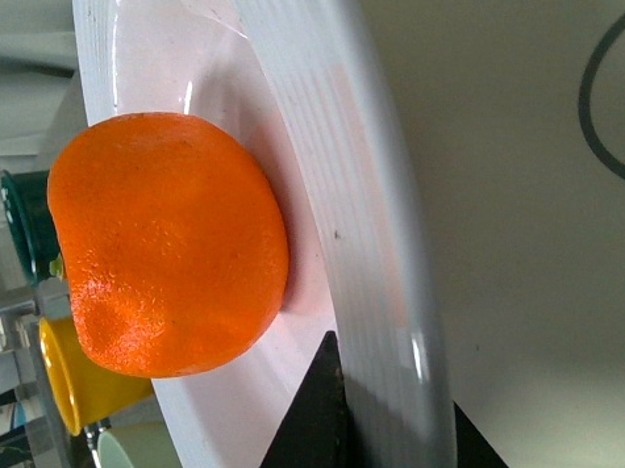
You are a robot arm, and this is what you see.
I'd like the distance from the camera to point (528, 172). 10.8 centimetres
Tell me the distance from the viewpoint to point (508, 238). 11.5 centimetres
I want to know how far point (188, 93) is from the camera. 17.7 centimetres
